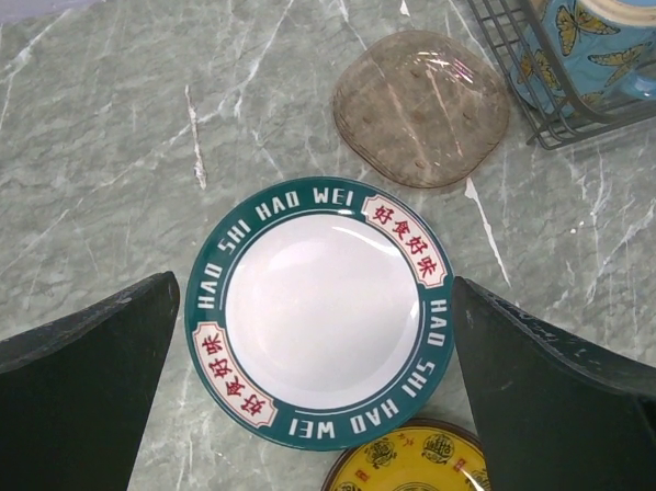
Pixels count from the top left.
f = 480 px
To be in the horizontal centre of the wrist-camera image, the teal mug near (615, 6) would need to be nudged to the left.
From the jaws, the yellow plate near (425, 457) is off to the right as seen in the photo.
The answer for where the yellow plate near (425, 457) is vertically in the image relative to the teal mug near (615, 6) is down.
